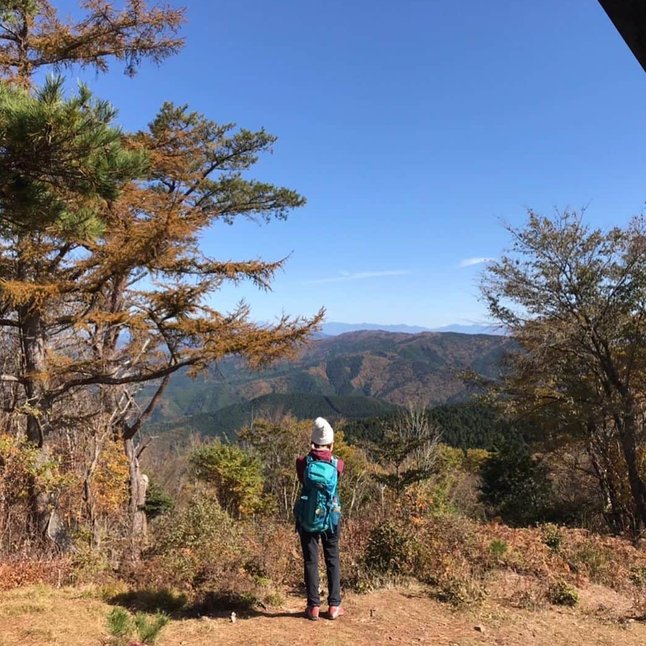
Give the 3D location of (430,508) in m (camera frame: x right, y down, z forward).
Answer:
(1.58, 2.72, 6.99)

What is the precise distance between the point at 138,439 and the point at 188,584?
1966cm

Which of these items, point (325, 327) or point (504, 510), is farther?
point (504, 510)

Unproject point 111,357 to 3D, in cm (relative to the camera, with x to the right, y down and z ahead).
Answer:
(-395, 65, 887)

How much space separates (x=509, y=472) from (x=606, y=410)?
10024mm

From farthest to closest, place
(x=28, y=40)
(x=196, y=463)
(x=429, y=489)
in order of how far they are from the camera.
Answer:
(x=196, y=463)
(x=429, y=489)
(x=28, y=40)

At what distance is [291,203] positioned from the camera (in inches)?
535

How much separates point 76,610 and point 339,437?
24.9 meters

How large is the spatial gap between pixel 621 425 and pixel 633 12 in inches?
420

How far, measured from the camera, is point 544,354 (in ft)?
35.6

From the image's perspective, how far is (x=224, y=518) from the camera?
548 centimetres

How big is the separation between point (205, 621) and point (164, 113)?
1167cm

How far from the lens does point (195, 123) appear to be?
1215 cm

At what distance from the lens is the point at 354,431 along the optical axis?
2442 inches

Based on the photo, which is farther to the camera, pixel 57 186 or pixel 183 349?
pixel 183 349

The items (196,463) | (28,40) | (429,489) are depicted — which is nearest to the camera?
(28,40)

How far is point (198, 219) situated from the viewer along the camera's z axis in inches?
366

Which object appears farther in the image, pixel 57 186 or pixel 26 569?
pixel 26 569

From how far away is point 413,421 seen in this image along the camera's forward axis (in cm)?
1580

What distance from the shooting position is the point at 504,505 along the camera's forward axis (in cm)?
1654

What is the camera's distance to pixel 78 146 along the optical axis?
350 cm

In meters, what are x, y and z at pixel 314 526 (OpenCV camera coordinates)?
(-0.06, 1.47, 3.45)

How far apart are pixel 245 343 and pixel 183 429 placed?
59960 mm
